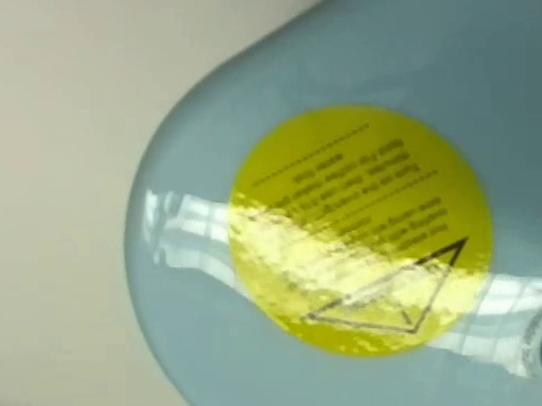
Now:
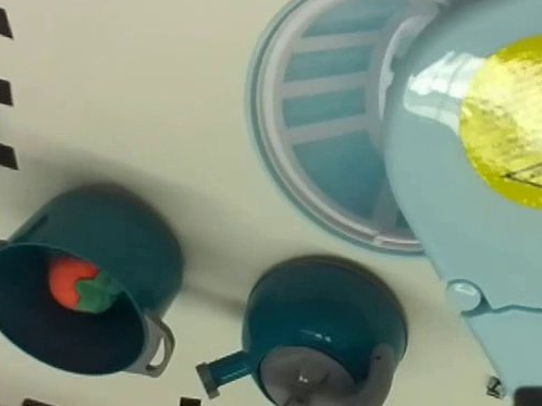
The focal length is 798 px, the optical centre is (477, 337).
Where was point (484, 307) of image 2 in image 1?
out of view
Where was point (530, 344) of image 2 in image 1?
out of view
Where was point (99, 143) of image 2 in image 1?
out of view
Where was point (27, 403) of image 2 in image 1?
out of view
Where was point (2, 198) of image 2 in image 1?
out of view
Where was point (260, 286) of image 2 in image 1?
out of view
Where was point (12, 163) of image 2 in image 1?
out of view
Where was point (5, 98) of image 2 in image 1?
out of view
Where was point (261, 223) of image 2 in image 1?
out of view
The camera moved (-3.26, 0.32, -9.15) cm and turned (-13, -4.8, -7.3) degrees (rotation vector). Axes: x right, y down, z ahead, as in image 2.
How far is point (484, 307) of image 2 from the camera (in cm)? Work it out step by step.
In image 1: out of view, so can't triangulate
Depth: about 33.3 cm
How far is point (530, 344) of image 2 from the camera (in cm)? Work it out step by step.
In image 1: out of view, so can't triangulate
Depth: about 34.2 cm
